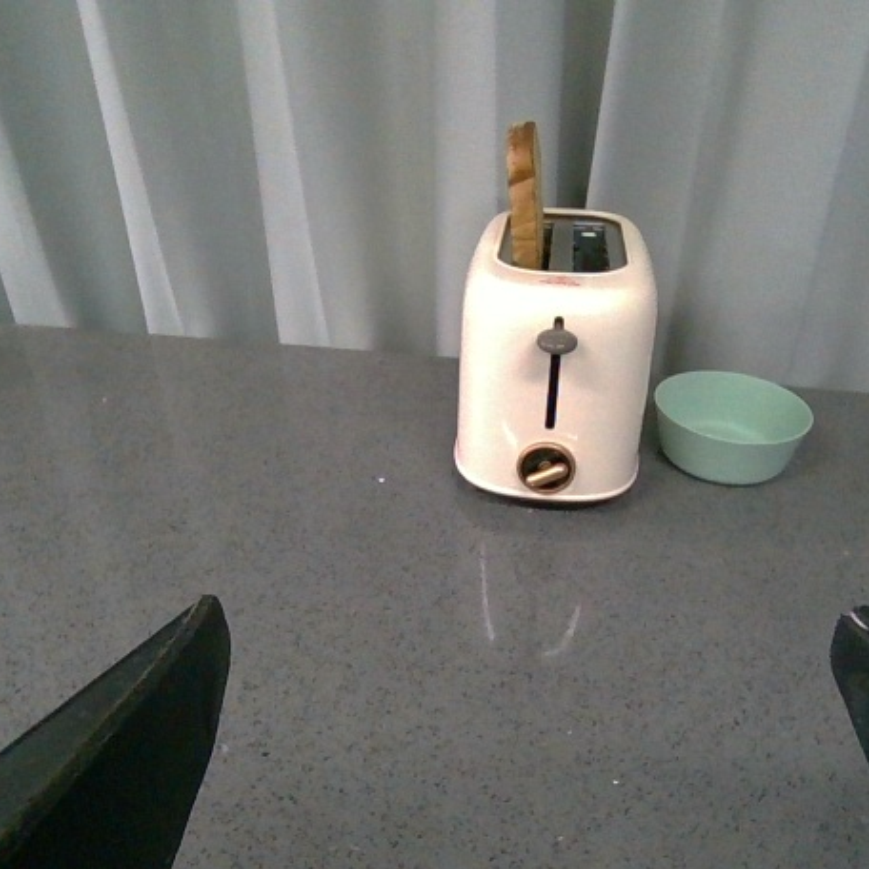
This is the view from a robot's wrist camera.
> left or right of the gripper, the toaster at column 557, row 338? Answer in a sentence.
The lateral correction needed for the toaster at column 557, row 338 is to the right.
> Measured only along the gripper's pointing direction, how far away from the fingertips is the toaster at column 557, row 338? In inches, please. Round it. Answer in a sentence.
Ignoring sideways offset, the toaster at column 557, row 338 is ahead of the fingertips along the approach axis by 14 in.
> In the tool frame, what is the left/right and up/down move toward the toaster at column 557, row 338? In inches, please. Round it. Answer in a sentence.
In the gripper's frame, pointing the fingers straight at the toaster at column 557, row 338 calls for a shift of 2 in to the right and 4 in down.
